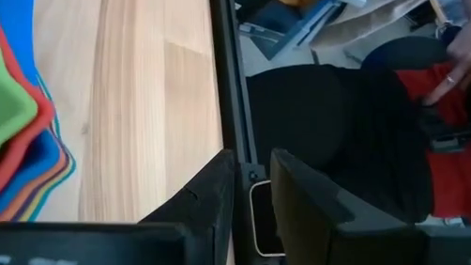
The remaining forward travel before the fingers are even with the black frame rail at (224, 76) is 15.0 cm.
